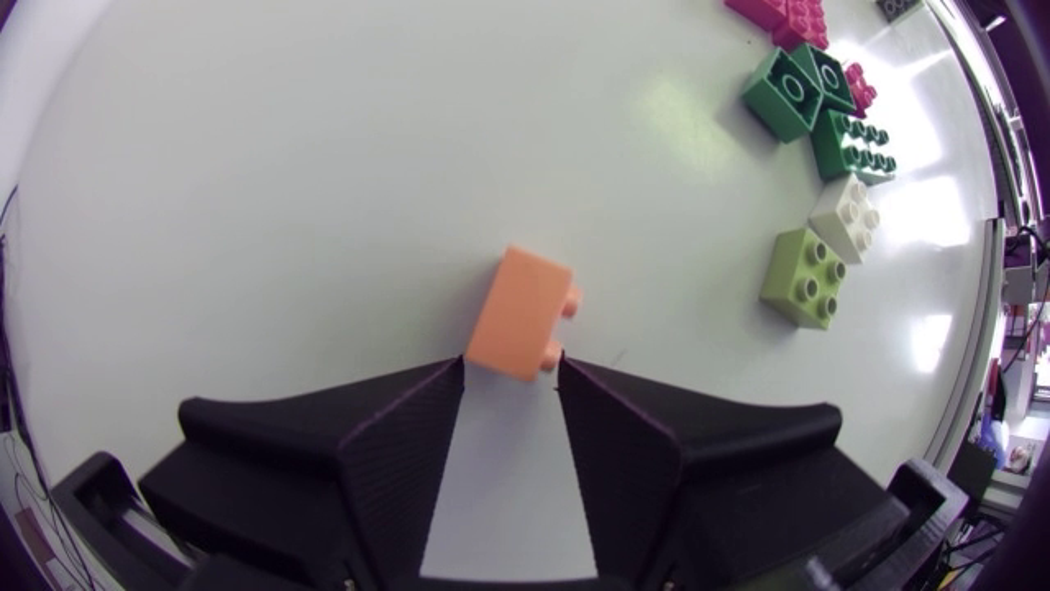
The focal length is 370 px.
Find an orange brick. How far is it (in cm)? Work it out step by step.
Location: (524, 312)
Endpoints: (504, 373), (548, 260)
Size in pixels = √((548 - 504)² + (373 - 260)²) = 121 px
True size ≈ 3.1 cm
Distance = focal length × true size / size in pixels = 370 × 3.1 / 121 = 9.5 cm
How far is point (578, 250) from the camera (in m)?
0.13
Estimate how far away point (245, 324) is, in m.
0.12
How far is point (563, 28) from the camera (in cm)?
13.3
